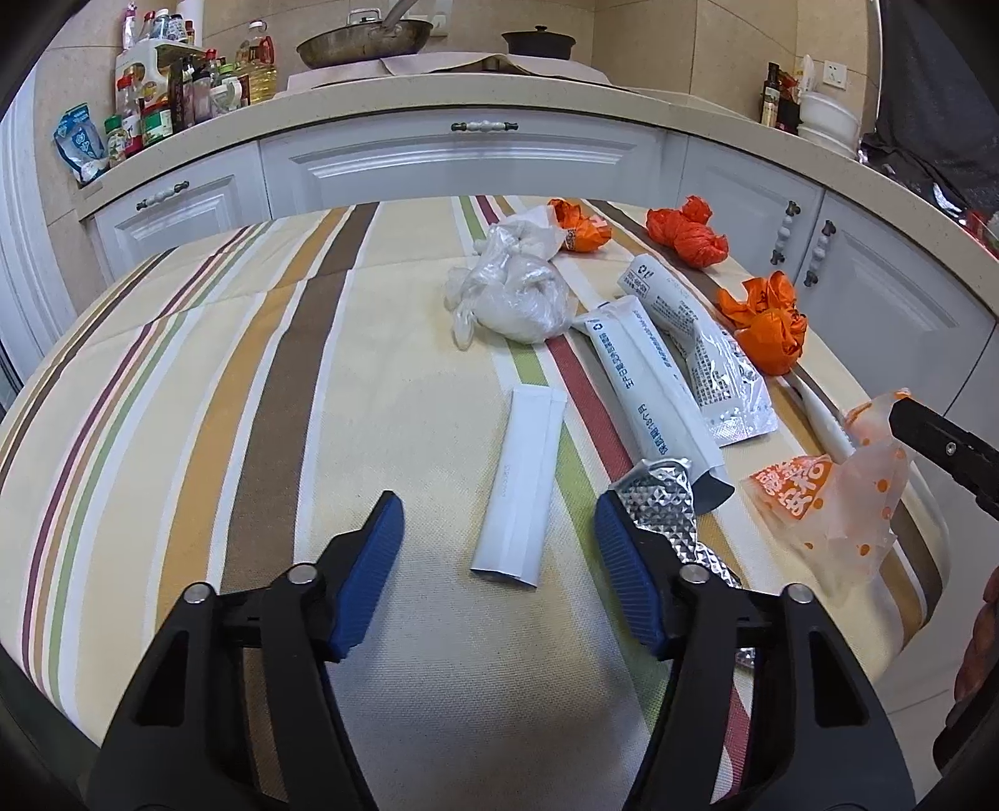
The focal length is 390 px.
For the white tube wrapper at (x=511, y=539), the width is 2.0 cm.
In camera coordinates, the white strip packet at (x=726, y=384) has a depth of 15.3 cm.
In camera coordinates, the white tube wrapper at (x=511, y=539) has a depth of 11.6 cm.
